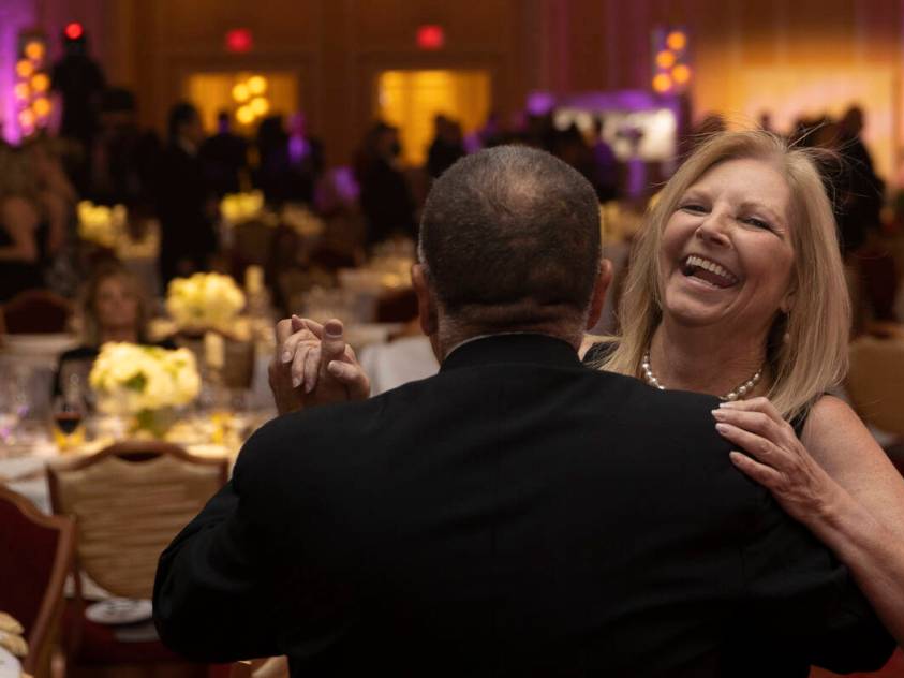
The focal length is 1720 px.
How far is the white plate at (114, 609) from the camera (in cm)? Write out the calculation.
Endpoints: (85, 611), (152, 611)
Physical size ≈ 17.7 cm
Size in the image = 152 - 85 = 67 px
Depth = focal length · physical size / size in the image = 1720 · 17.7 / 67 = 454.4 cm
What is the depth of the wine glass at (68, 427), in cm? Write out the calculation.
Endpoints: (62, 395), (62, 451)
Physical size ≈ 16.9 cm
Size in the image = 451 - 395 = 56 px
Depth = focal length · physical size / size in the image = 1720 · 16.9 / 56 = 519.1 cm
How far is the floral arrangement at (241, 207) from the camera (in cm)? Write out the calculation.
Endpoints: (219, 211), (264, 202)
Physical size ≈ 39.8 cm
Size in the image = √((264 - 219)² + (211 - 202)²) = 46 px
Depth = focal length · physical size / size in the image = 1720 · 39.8 / 46 = 1488.2 cm
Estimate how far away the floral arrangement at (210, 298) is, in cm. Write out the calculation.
Endpoints: (165, 301), (245, 301)
Physical size ≈ 35.6 cm
Size in the image = 245 - 165 = 80 px
Depth = focal length · physical size / size in the image = 1720 · 35.6 / 80 = 765.4 cm
